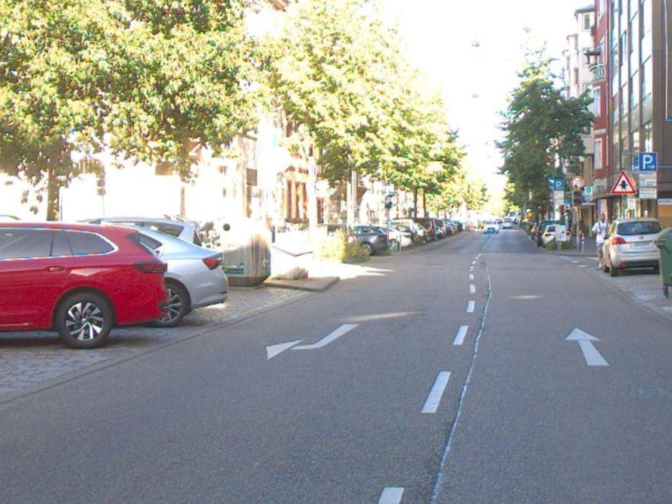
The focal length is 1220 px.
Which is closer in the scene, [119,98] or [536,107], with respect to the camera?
[119,98]

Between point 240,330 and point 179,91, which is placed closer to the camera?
point 240,330

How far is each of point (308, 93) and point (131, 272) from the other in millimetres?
33796

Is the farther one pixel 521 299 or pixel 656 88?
pixel 656 88

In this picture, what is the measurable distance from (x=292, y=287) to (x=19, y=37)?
32.3 ft

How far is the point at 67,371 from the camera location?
12873mm

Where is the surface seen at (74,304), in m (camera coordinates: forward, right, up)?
(14.91, -3.14, -0.60)

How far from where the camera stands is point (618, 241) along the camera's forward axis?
35.0m

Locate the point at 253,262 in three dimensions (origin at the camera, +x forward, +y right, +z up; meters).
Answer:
(28.40, -1.91, -0.24)

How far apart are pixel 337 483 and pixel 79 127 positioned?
17.1 metres

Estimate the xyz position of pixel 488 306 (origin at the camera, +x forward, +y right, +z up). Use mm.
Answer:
(23315, 2923, -983)

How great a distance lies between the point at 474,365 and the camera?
44.4 ft

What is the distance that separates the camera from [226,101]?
23729mm

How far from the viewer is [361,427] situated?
927cm

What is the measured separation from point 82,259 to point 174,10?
11.0 metres

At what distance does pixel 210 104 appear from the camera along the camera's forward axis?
2388 centimetres

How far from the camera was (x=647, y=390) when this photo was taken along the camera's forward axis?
11.5 meters

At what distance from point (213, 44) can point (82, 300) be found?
10529 millimetres

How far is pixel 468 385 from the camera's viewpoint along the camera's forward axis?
39.3 feet

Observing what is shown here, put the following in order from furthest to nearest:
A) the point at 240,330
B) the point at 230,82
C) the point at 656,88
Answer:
the point at 656,88 → the point at 230,82 → the point at 240,330

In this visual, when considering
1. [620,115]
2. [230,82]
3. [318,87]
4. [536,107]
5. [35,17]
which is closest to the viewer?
[35,17]

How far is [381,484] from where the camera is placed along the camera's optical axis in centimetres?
722

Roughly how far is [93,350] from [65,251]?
1.23m
